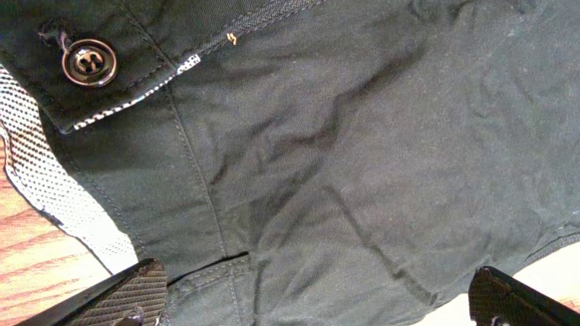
The remaining forward travel before the fingers are even with the black fabric at pixel (x=386, y=148) is ten centimetres.
The black fabric at pixel (x=386, y=148) lies to the gripper's right.
Measured at the fingertips, my distance to the metal button at pixel (x=90, y=61) is eleven centimetres.
